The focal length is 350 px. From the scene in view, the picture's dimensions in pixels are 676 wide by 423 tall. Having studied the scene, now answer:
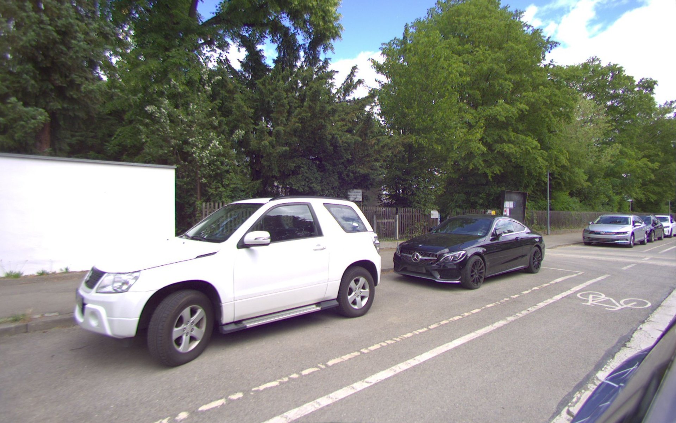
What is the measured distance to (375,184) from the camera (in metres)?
13.2

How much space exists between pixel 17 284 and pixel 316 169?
710 cm

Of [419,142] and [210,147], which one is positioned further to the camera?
[419,142]

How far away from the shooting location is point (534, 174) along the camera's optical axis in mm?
19564

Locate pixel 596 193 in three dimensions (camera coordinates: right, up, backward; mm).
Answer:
(21271, 1061, -28293)

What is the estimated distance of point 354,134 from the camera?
36.6ft

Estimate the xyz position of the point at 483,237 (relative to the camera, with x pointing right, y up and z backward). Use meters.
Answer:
(3.12, -0.59, -7.25)

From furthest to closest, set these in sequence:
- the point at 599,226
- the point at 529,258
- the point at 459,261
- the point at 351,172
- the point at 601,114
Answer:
the point at 601,114 → the point at 599,226 → the point at 351,172 → the point at 529,258 → the point at 459,261

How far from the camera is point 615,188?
32502 millimetres

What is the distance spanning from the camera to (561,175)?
21.5 m

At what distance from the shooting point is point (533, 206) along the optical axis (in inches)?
830

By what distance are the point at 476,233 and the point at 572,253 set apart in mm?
7375

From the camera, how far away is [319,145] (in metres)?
10.2

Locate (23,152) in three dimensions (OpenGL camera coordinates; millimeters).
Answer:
(-6714, 1156, -7578)

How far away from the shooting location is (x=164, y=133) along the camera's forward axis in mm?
9384

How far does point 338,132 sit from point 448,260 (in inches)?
197

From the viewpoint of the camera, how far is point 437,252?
22.3 feet

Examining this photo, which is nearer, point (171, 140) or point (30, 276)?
point (30, 276)

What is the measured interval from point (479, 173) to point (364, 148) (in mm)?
10451

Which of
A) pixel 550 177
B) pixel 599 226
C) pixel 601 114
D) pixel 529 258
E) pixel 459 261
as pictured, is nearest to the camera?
pixel 459 261

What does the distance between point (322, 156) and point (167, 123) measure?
4515 millimetres

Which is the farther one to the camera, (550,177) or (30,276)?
(550,177)

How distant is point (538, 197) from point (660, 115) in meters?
32.2
